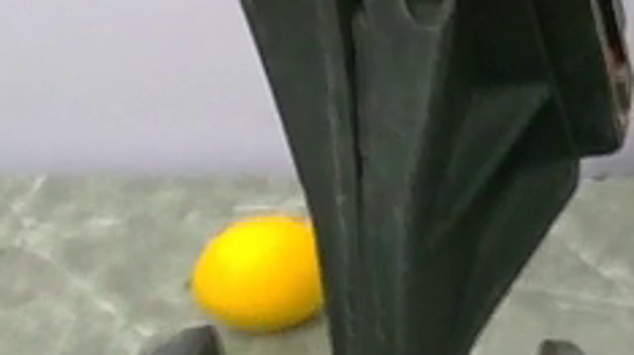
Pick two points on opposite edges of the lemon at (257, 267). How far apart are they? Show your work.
True size ~ 6.7 cm
Edges: (257, 218), (257, 329)
Size in pixels = 329 - 218 = 111 px
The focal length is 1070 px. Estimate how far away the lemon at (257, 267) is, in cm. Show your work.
Depth = focal length * true size / size in pixels = 1070 * 6.7 / 111 = 64.6 cm
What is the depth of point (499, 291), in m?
0.21
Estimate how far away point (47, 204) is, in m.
0.81
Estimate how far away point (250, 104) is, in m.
0.83
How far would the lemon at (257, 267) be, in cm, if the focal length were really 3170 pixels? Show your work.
Depth = focal length * true size / size in pixels = 3170 * 6.7 / 111 = 191.3 cm
